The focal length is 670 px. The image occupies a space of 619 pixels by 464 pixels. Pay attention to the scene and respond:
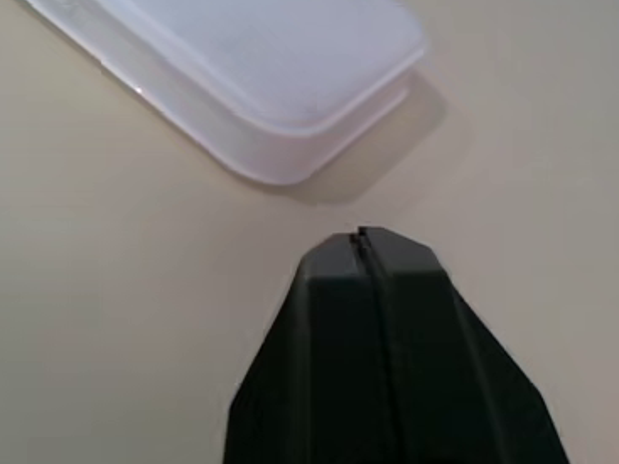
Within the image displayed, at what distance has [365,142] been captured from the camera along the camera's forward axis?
0.676 ft

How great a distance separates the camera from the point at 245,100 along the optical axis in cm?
15.4

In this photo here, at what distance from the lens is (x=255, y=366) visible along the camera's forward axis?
7.5 centimetres

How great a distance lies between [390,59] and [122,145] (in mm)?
76

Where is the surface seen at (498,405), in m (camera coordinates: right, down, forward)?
(0.018, 0.016, 0.063)

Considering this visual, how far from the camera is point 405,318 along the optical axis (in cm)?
6.9

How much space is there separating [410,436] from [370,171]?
14.7 cm

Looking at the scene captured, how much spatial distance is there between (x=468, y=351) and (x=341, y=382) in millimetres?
14

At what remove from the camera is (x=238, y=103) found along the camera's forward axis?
155mm

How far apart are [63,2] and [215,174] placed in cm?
6.1

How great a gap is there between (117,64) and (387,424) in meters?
0.144

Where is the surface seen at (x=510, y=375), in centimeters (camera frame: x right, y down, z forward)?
(2.0, 1.4, 6.7)

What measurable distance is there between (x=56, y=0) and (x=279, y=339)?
0.457ft

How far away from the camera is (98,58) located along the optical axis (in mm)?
181

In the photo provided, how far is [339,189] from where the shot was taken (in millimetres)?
193

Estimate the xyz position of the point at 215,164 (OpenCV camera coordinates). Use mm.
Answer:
(-26, -19, 186)

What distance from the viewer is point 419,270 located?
75 millimetres

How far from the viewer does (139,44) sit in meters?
0.163
